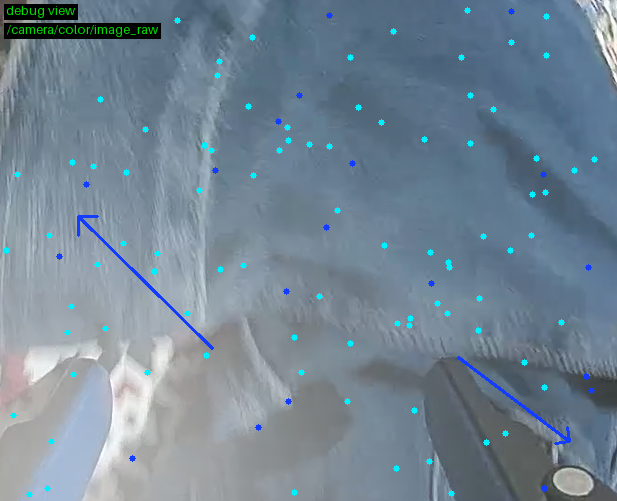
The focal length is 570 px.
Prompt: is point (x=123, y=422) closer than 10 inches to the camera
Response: Yes

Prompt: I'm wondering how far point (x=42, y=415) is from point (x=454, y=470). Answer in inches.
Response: Looks like 2.9 inches.

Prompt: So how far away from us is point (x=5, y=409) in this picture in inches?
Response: The camera is 3.7 inches from point (x=5, y=409).

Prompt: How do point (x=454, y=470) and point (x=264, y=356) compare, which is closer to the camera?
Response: Point (x=454, y=470) is in front.

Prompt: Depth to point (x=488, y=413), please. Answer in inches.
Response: That's 3.6 inches.

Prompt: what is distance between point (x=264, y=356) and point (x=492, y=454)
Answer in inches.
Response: My estimate is 2.1 inches.

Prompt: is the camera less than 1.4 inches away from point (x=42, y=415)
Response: No

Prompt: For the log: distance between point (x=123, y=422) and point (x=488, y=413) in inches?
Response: Looks like 2.9 inches.

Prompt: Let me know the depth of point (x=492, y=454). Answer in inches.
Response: Depth: 3.3 inches.

